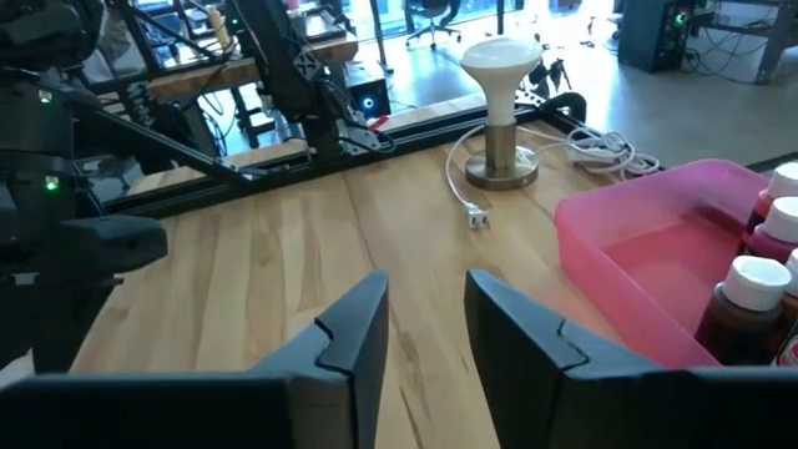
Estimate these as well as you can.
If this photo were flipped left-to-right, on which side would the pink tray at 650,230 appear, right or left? left
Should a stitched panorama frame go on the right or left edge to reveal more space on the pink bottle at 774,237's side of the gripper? right
